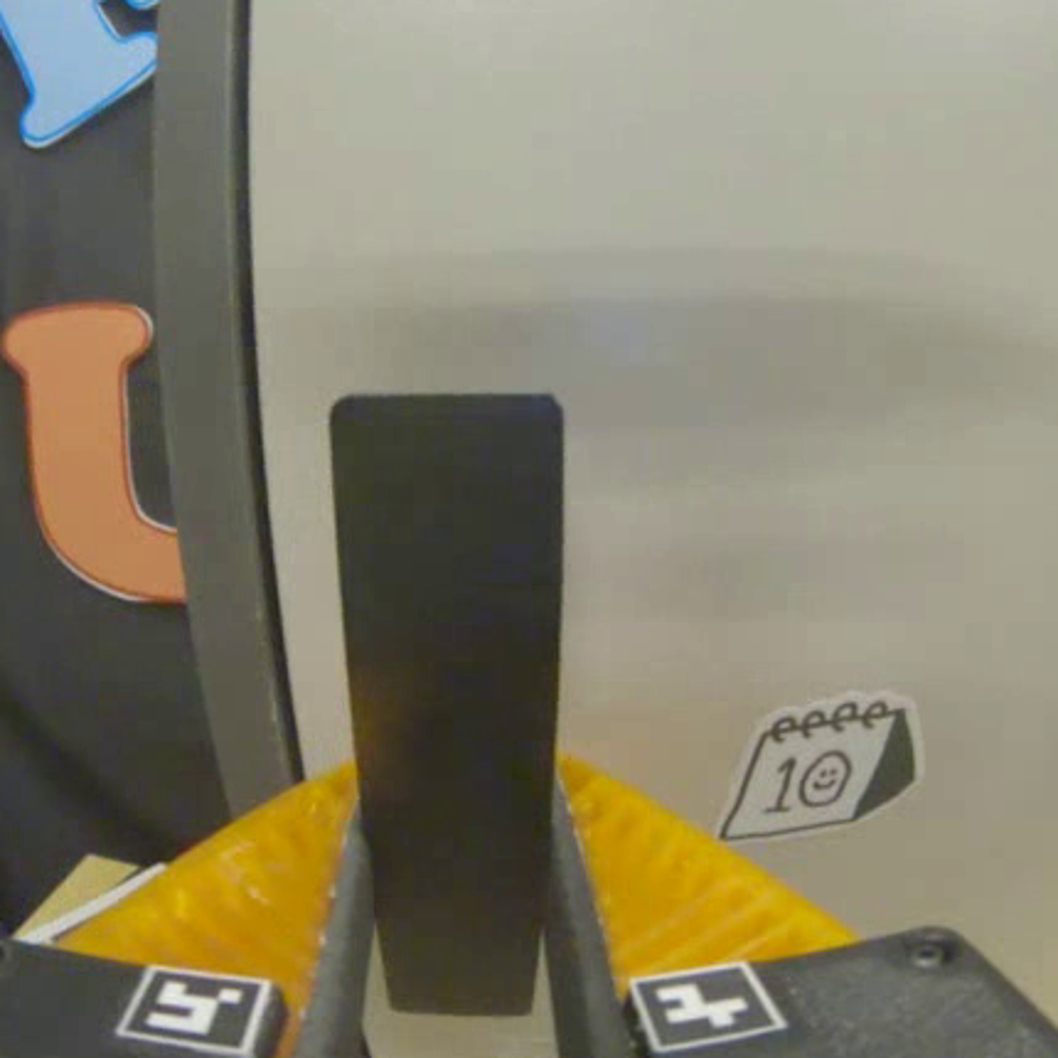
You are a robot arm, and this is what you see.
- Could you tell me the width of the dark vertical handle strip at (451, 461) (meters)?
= 0.030
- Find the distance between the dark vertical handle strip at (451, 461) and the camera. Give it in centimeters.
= 10.5
